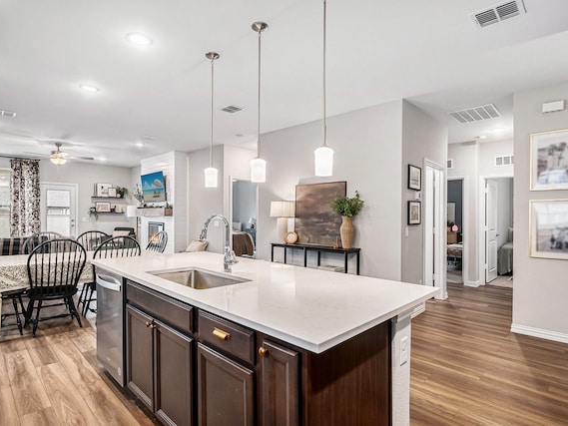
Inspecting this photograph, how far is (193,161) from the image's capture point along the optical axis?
7578 millimetres

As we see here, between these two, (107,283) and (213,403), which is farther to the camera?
(107,283)

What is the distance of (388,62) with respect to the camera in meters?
3.11

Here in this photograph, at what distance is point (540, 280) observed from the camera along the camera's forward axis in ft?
12.1

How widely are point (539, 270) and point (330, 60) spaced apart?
3090 mm

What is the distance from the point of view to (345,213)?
437 cm

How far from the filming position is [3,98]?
156 inches

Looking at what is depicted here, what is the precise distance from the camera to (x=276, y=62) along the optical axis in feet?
10.2

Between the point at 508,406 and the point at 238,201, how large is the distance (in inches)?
315

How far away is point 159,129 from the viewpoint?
5599mm

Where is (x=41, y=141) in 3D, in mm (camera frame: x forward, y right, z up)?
(6339, -4632, 1372)

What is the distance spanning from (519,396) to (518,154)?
8.27ft

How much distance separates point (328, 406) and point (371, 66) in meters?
2.90

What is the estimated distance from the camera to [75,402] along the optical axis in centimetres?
232

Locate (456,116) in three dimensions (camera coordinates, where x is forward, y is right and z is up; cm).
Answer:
(477, 237, 133)

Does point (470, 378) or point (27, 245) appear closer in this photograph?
point (470, 378)

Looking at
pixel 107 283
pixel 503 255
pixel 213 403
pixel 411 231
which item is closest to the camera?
pixel 213 403

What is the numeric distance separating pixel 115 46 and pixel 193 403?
8.95 feet

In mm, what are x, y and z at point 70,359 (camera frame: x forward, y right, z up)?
(2979, -1911, -1311)

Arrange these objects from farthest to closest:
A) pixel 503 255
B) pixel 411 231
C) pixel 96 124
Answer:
1. pixel 503 255
2. pixel 96 124
3. pixel 411 231

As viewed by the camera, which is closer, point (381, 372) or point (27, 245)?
point (381, 372)

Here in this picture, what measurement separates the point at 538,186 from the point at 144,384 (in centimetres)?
411

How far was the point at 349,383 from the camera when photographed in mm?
1394
